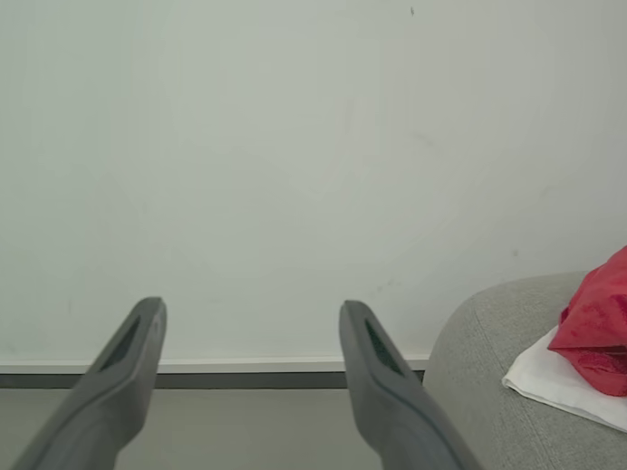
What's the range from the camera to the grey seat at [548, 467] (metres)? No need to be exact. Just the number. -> 0.28
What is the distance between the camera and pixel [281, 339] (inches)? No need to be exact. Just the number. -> 30
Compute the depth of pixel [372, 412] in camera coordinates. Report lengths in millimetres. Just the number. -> 83
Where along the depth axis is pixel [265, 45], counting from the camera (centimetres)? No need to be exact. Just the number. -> 60
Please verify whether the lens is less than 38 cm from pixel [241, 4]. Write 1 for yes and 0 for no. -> 0
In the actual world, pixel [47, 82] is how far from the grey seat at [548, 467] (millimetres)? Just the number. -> 739
